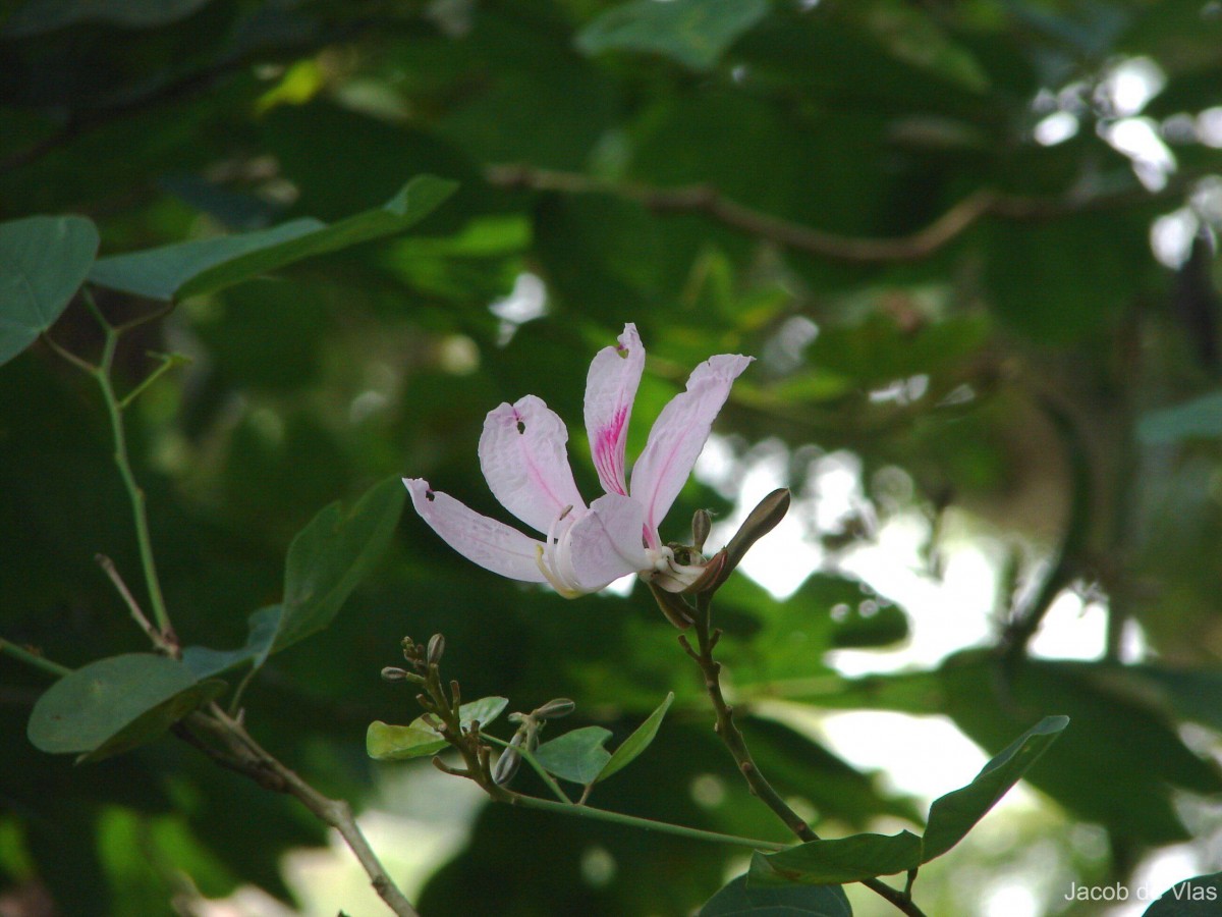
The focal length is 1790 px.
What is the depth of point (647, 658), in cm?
64.9
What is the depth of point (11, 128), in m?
0.612
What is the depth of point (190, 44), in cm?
63.1
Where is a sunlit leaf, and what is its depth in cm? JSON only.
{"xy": [909, 844], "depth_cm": 36.5}
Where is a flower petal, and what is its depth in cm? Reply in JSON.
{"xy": [680, 436], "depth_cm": 37.3}
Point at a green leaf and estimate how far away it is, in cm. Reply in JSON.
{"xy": [262, 249], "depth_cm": 46.0}
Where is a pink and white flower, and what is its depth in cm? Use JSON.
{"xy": [557, 497], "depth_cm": 39.5}
